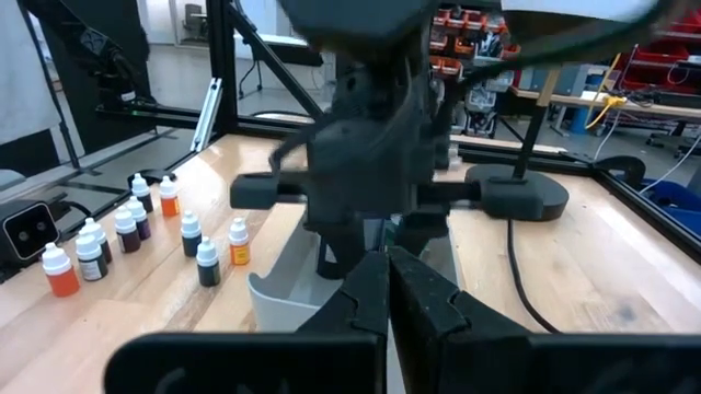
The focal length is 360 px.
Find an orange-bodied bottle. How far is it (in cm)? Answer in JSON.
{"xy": [59, 269], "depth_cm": 29.5}
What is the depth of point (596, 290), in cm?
37.6
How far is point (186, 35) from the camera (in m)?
4.034
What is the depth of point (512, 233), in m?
0.451
